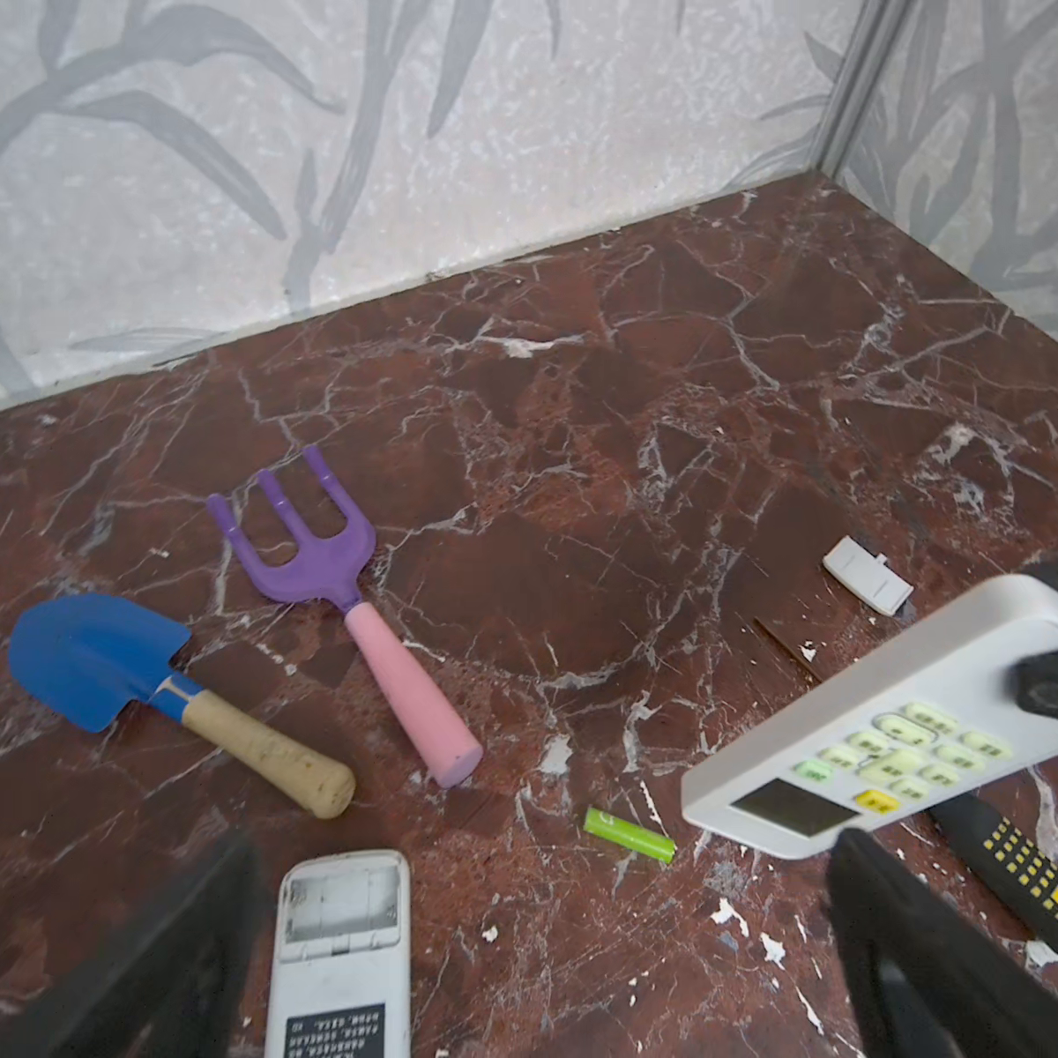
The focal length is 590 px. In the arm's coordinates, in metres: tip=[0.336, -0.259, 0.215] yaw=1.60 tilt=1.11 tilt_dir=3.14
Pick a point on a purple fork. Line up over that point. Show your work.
Purple fork: pixel (306, 549)
Spot straight below the gripper: (508, 953)
Gap right in the picture ≈ -0.126 m
Gap up in the picture ≈ 0.187 m
Picture right, in the arm's axes = (cos(yaw), sin(yaw)) = (cos(1.60), sin(1.60)) = (-0.029, 1.000)
Picture up, in the arm's axes = (-sin(yaw), cos(yaw)) = (-1.000, -0.029)
Move = gap right × picture right + gap up × picture up = -0.126 × (-0.029, 1.000) + 0.187 × (-1.000, -0.029) = (-0.183, -0.131) m
New position = tip + move = (0.336, -0.259) + (-0.183, -0.131) = (0.153, -0.390) m
Length of the move = √((-0.183)² + (-0.131)²) = 0.225 m
Lined up to begin with (within 0.02 m)? 0.225 ≥ 0.02, so no
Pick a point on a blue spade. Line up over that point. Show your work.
Blue spade: pixel (97, 659)
Spot straight below the gripper: (508, 953)
Gap right in the picture ≈ -0.216 m
Gap up in the picture ≈ 0.119 m
Picture right, in the arm's axes = (cos(yaw), sin(yaw)) = (cos(1.60), sin(1.60)) = (-0.029, 1.000)
Picture up, in the arm's axes = (-sin(yaw), cos(yaw)) = (-1.000, -0.029)
Move = gap right × picture right + gap up × picture up = -0.216 × (-0.029, 1.000) + 0.119 × (-1.000, -0.029) = (-0.113, -0.219) m
New position = tip + move = (0.336, -0.259) + (-0.113, -0.219) = (0.223, -0.478) m
Length of the move = √((-0.113)² + (-0.219)²) = 0.246 m
Lined up to begin with (within 0.02 m)? 0.246 ≥ 0.02, so no
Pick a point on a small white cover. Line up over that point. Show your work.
Small white cover: pixel (868, 576)
Spot straight below the gripper: (508, 953)
Gap right in the picture ≈ 0.222 m
Gap up in the picture ≈ 0.184 m
Picture right, in the arm's axes = (cos(yaw), sin(yaw)) = (cos(1.60), sin(1.60)) = (-0.029, 1.000)
Picture up, in the arm's axes = (-sin(yaw), cos(yaw)) = (-1.000, -0.029)
Move = gap right × picture right + gap up × picture up = 0.222 × (-0.029, 1.000) + 0.184 × (-1.000, -0.029) = (-0.190, 0.217) m
New position = tip + move = (0.336, -0.259) + (-0.190, 0.217) = (0.146, -0.042) m
Length of the move = √((-0.190)² + 0.217²) = 0.288 m
Lined up to begin with (within 0.02 m)? 0.288 ≥ 0.02, so no
